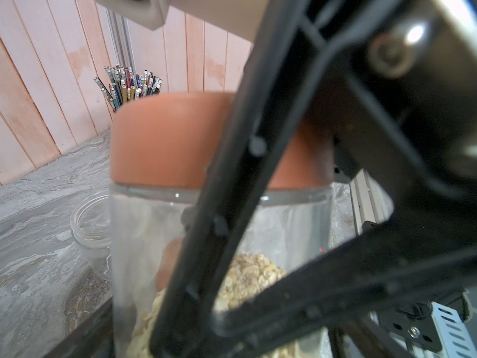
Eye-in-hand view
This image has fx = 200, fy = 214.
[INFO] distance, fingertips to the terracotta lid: 0.076 metres
